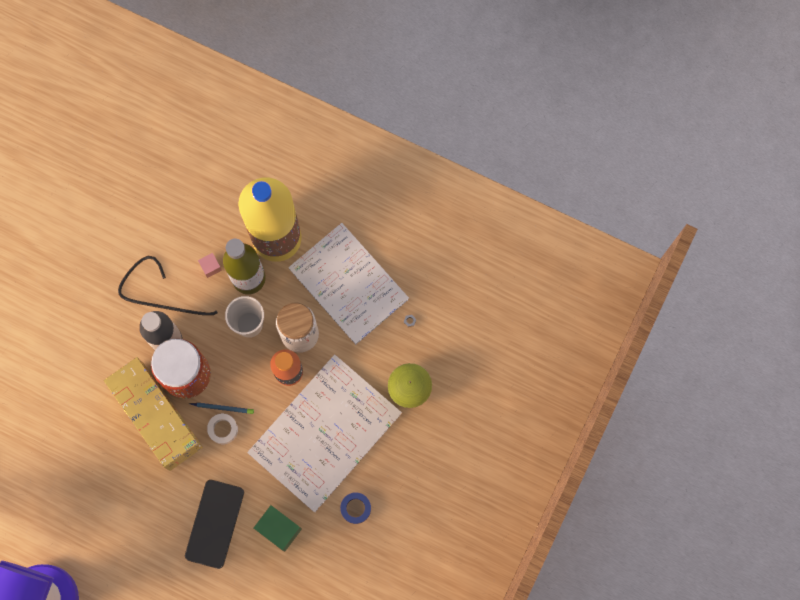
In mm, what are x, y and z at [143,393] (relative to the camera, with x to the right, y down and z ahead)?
(-434, 158, 2570)

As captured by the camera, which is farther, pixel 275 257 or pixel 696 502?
pixel 696 502

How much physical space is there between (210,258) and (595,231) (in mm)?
683

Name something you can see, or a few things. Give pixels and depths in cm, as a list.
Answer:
- jar (297,327): 252.8 cm
- block (277,528): 253.4 cm

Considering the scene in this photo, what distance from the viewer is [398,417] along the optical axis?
263.4cm

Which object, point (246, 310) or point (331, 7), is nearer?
point (246, 310)

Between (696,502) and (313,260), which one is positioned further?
(696,502)

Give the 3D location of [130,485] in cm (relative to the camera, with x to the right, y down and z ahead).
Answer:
(-46.3, 31.9, 261.0)

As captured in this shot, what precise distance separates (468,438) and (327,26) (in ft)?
4.855

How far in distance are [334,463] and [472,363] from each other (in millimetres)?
297

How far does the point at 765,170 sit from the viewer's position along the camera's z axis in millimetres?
3679

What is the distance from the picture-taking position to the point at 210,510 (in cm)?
259.3

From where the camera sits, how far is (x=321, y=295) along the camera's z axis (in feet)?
8.745

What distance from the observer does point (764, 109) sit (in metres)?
3.710

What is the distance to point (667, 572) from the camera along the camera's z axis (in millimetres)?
3487

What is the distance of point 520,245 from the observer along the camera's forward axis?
2695 millimetres

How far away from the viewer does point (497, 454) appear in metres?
2.621

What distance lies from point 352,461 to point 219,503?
23.8cm
